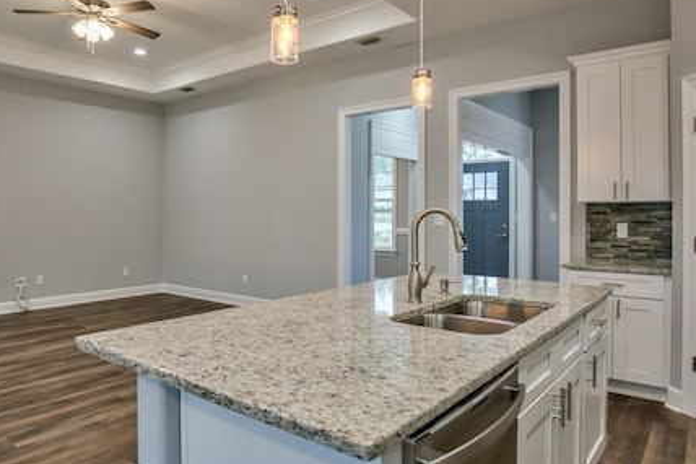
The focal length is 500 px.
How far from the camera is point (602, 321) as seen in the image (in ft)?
8.42

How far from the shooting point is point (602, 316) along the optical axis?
2586 mm

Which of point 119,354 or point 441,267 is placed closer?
point 119,354

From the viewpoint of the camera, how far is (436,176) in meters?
4.85

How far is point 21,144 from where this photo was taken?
5.94 meters

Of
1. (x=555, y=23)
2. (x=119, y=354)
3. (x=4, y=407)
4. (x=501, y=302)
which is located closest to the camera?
(x=119, y=354)

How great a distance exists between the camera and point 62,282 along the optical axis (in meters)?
6.37

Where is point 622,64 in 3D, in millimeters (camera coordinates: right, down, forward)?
(1967, -1219, 3778)

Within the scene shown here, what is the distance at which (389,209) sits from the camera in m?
7.73

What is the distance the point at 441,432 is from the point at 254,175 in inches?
222

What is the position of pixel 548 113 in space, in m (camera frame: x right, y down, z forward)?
(2.81, -1.69, 7.31)

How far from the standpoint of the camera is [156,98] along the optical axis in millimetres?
7132

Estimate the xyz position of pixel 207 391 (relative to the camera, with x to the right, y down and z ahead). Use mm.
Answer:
(-311, 349, 1085)

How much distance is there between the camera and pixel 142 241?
730cm

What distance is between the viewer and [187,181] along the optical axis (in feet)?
23.7

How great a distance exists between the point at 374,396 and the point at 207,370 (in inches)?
16.3

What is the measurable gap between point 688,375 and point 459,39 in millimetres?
3228

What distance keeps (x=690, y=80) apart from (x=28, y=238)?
684cm

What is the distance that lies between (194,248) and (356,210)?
102 inches

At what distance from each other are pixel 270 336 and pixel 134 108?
669cm

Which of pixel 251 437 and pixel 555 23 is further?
pixel 555 23

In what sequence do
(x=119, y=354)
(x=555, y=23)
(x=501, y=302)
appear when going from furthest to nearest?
(x=555, y=23), (x=501, y=302), (x=119, y=354)

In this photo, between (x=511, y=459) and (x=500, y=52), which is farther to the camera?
(x=500, y=52)
